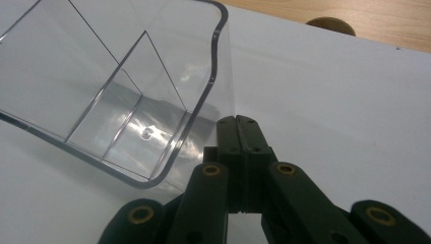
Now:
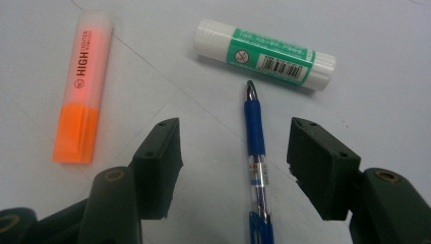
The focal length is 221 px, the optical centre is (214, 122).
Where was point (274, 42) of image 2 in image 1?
out of view
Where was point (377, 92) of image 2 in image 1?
out of view
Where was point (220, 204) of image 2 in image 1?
out of view
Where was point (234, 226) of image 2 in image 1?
out of view
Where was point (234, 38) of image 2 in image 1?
out of view
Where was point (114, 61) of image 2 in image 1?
out of view
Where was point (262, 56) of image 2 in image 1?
out of view
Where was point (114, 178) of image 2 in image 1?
on the gripper
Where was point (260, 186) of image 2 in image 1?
out of view
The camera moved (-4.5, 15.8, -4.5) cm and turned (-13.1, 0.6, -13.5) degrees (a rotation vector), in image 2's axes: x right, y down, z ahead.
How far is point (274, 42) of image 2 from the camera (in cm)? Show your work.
In image 1: out of view, so can't triangulate
Depth by eye ≈ 14.9 cm
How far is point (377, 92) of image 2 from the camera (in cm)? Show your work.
In image 1: out of view, so can't triangulate
Depth by eye ≈ 16.2 cm
